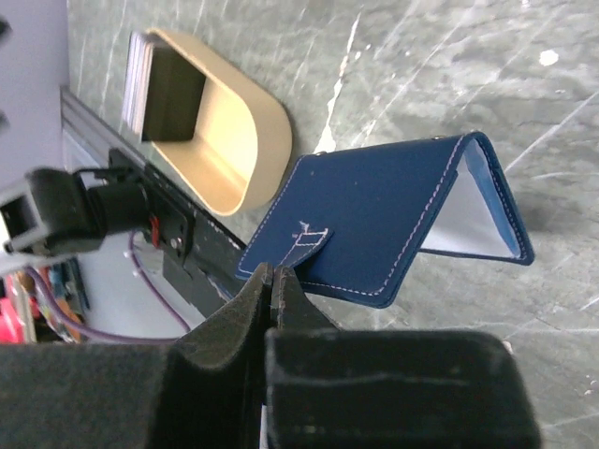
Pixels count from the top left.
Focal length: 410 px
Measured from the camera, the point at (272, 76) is 32.2 cm away.
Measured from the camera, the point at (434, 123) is 24.0 cm away.
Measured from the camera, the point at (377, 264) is 13.5 cm away.
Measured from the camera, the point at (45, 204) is 39.3 cm away.
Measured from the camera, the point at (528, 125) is 20.7 cm away.
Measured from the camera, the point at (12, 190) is 39.6 cm away.
